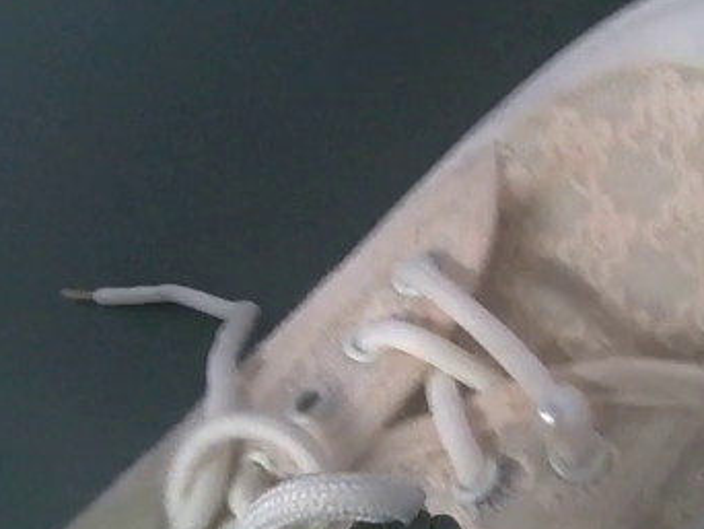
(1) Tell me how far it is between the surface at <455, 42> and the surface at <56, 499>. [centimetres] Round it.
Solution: 19 centimetres
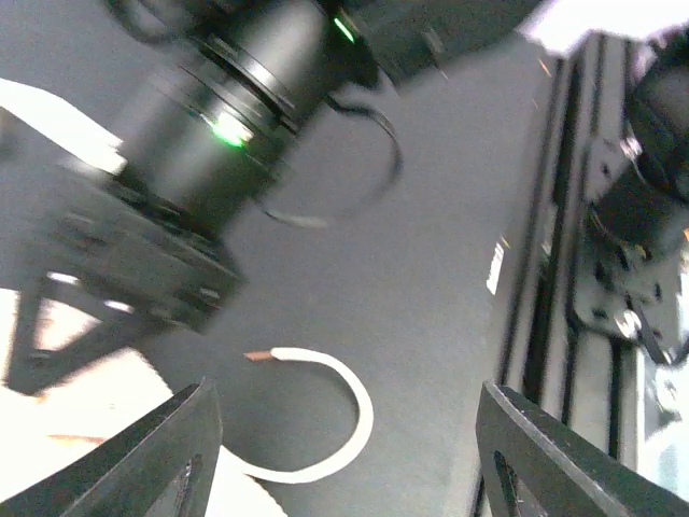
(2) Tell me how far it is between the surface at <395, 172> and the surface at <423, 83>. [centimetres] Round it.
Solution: 13 centimetres
